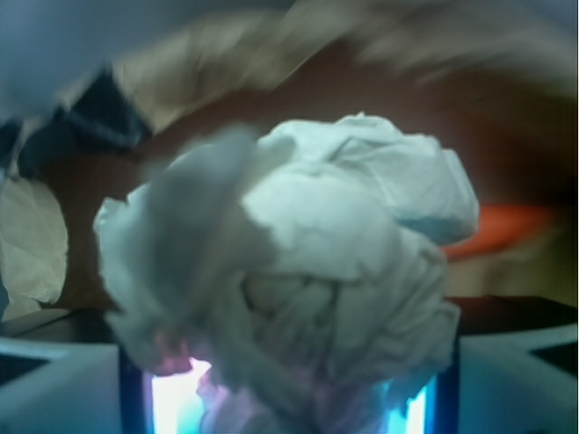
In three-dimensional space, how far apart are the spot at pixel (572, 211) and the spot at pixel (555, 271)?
3.3cm
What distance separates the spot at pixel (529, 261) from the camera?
14.6cm
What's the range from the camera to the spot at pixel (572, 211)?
13.9cm
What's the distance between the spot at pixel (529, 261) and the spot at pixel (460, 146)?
7.1cm
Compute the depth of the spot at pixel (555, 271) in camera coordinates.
14.1cm
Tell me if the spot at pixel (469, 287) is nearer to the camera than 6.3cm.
Nope
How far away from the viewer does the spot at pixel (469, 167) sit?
14.9cm
